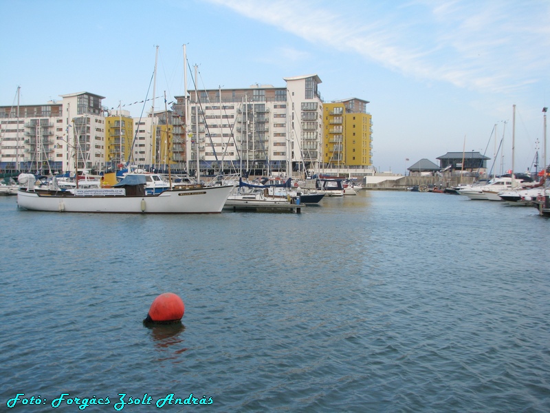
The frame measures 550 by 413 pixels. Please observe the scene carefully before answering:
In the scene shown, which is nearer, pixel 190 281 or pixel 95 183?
pixel 190 281

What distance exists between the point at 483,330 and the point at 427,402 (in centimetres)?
472

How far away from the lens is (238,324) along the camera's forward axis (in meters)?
12.9

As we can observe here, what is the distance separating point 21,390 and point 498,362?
9972 mm

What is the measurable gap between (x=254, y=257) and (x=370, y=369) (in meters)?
13.2

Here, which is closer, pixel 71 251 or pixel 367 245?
pixel 71 251

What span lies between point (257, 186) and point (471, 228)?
2552 cm

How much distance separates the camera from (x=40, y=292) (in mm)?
15680

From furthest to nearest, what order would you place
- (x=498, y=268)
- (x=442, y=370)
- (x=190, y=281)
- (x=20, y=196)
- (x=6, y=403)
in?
(x=20, y=196) > (x=498, y=268) > (x=190, y=281) > (x=442, y=370) > (x=6, y=403)

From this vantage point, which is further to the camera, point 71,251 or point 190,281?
point 71,251

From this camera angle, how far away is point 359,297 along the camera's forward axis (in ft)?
52.7

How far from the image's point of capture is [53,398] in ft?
28.8

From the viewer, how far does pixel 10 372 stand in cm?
973

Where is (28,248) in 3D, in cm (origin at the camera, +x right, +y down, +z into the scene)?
(-1272, 218, 2464)

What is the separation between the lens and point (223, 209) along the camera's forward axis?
171 ft

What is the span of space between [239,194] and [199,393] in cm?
4672

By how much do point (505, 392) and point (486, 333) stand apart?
339 cm

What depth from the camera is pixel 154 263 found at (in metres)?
20.9

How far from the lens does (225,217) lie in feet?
143

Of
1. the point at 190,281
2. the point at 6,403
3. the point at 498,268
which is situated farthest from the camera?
the point at 498,268

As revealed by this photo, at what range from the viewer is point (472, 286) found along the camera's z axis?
58.9 ft

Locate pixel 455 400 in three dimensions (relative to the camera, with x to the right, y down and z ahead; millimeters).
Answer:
(3418, 3678, 9039)

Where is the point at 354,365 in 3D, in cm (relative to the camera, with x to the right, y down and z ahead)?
(174, 348, 1048)
